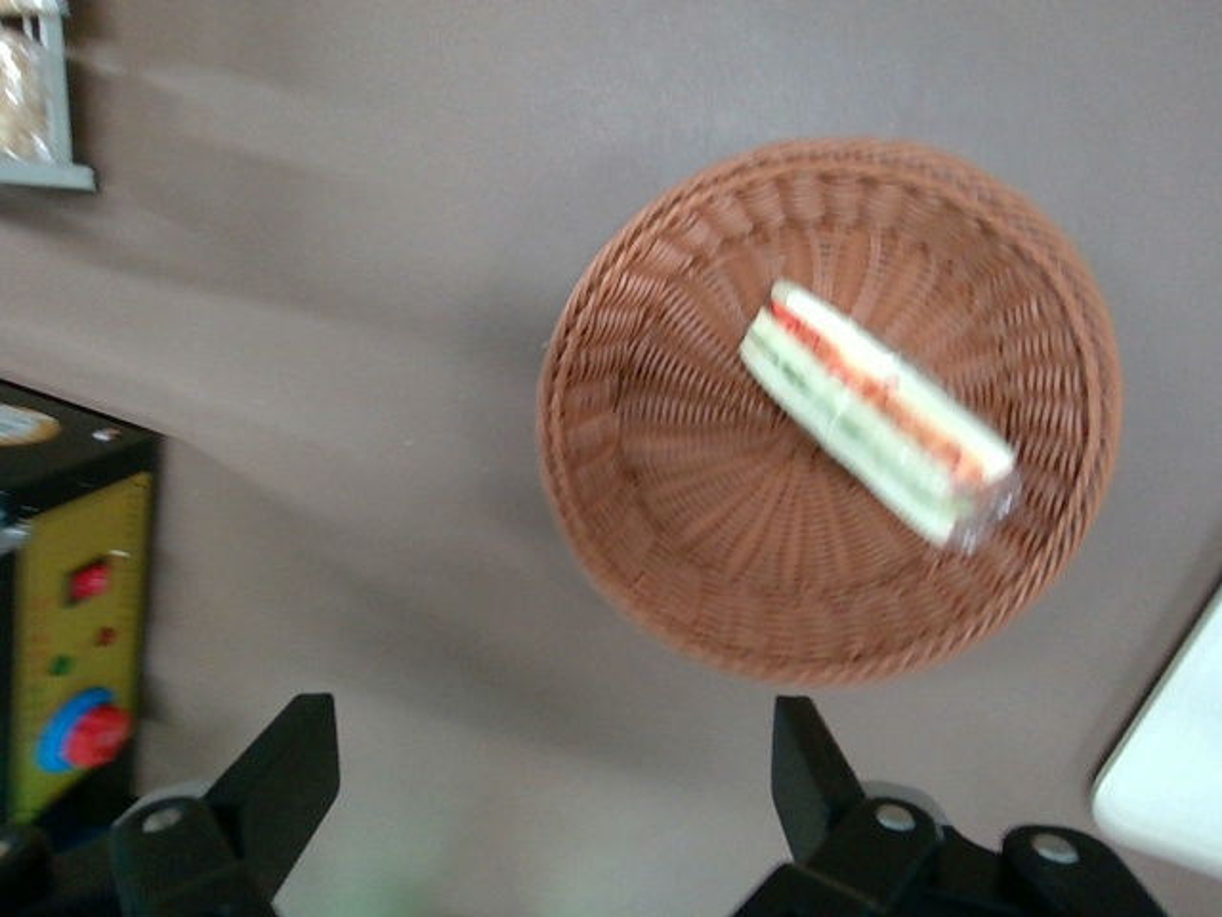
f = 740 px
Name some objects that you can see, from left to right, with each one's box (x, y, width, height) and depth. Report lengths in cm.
1. black and yellow machine: [0, 382, 160, 441]; 43.5 cm
2. light blue rack: [0, 0, 95, 191]; 40.4 cm
3. brown wicker basket: [538, 139, 583, 545]; 45.0 cm
4. clear plastic package: [741, 281, 279, 271]; 31.1 cm
5. white tray: [1094, 590, 128, 287]; 47.3 cm

